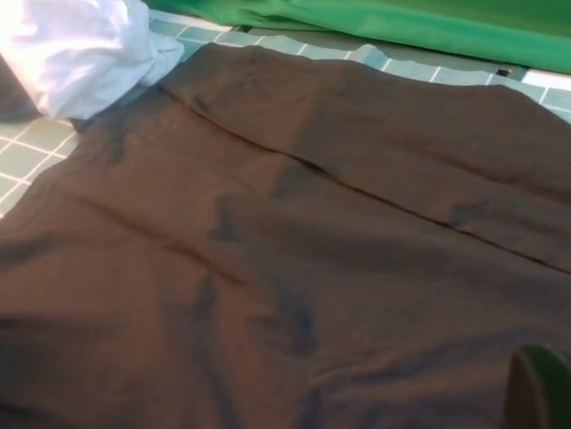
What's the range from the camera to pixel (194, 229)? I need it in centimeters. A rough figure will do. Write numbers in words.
fifty-seven centimetres
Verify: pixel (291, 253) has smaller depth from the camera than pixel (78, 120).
yes
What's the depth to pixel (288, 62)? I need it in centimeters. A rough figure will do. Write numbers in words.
seventy-one centimetres
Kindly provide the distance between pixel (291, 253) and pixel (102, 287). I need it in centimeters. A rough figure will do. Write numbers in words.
fourteen centimetres
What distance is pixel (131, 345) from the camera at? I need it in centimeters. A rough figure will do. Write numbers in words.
fifty-one centimetres
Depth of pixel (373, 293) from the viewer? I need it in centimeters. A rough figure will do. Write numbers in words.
fifty-one centimetres
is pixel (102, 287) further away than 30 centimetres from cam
yes
